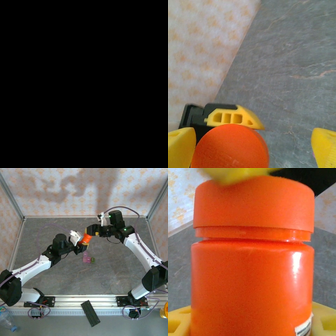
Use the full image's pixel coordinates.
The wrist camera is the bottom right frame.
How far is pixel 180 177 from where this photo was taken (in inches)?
20.43

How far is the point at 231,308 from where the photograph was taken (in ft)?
0.171

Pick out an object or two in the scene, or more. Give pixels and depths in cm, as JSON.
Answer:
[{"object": "red-orange cap", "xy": [254, 202], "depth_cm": 5.0}]

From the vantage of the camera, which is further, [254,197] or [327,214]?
[327,214]

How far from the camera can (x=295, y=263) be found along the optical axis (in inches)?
2.10

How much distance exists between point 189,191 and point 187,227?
0.129 m

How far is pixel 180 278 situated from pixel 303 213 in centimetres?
40.4

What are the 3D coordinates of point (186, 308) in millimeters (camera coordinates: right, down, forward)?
(-33, 29, 79)

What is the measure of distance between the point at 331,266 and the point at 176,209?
547 mm

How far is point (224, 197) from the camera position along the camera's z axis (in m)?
0.051

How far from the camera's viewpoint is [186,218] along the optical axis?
0.607 metres

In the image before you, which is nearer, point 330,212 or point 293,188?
point 293,188

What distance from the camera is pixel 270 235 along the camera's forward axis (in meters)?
0.053

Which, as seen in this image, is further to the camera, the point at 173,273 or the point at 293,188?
the point at 173,273

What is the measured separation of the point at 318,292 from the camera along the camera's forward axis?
0.392 meters

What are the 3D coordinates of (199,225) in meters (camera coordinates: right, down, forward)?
(-0.020, -0.010, 0.058)

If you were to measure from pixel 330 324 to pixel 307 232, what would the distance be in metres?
0.041

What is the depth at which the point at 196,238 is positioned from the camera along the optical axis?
52.5 cm
